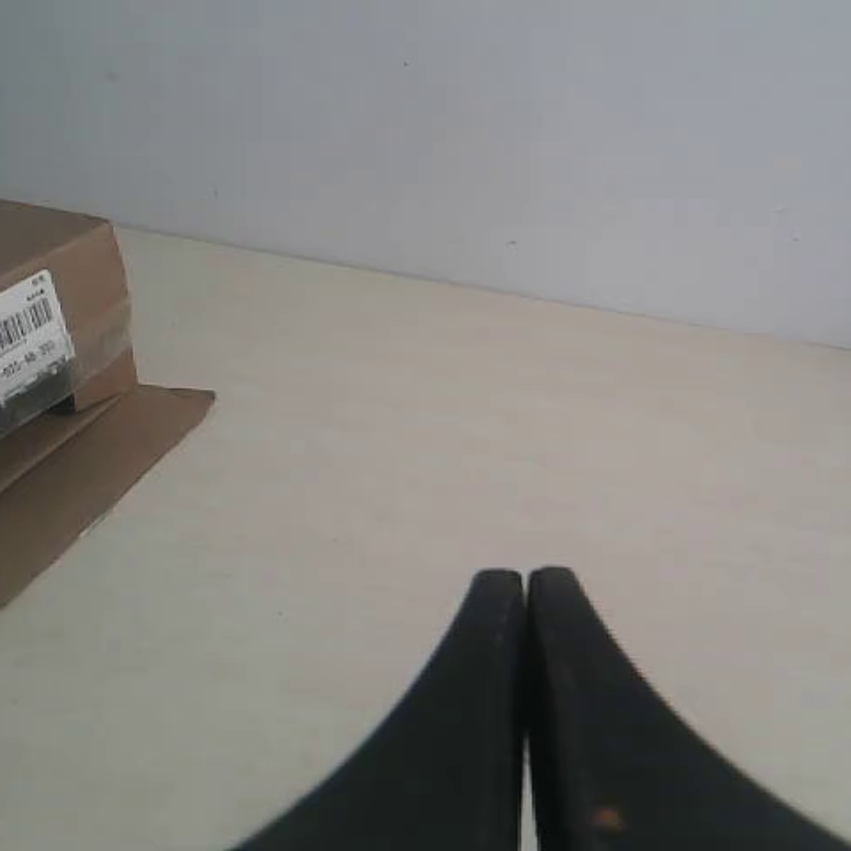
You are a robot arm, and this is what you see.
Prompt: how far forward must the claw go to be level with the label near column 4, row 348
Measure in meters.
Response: Around 0.27 meters

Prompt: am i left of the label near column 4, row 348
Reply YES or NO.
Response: NO

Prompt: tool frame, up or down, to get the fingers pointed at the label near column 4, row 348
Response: Down

